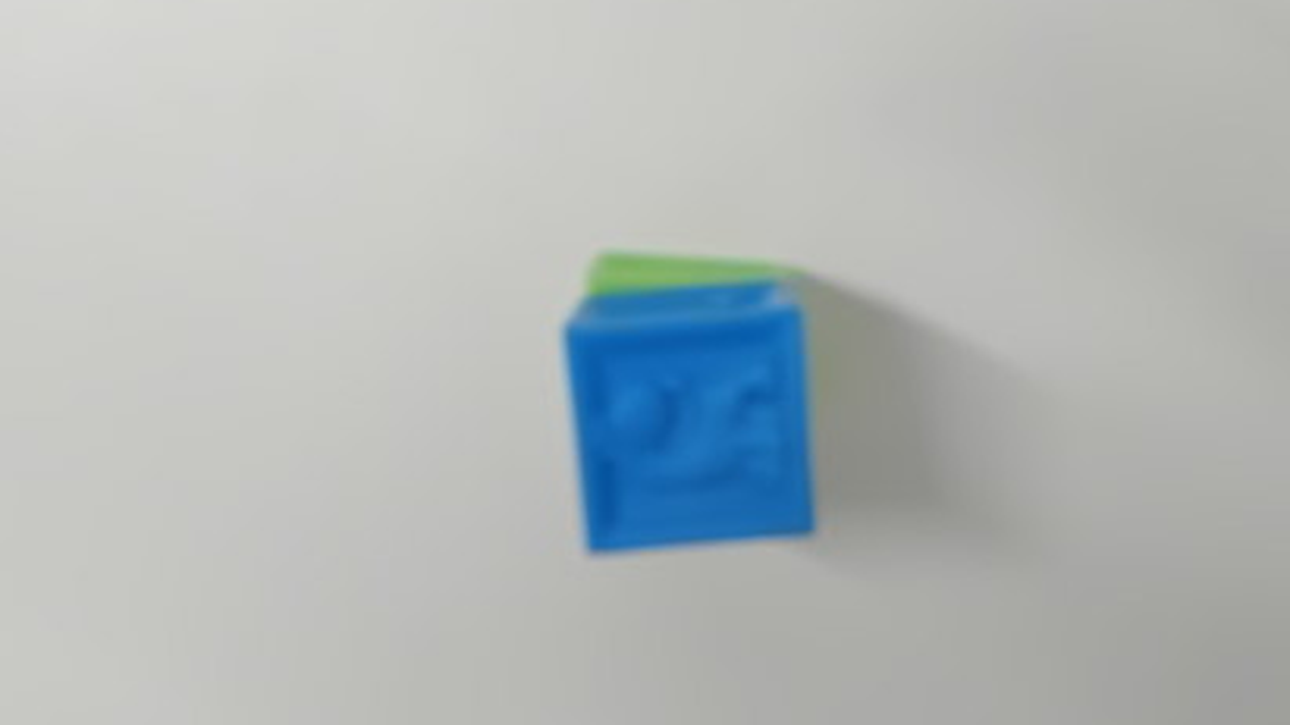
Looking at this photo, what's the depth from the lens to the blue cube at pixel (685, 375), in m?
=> 0.361
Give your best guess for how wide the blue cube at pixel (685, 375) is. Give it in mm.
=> 52
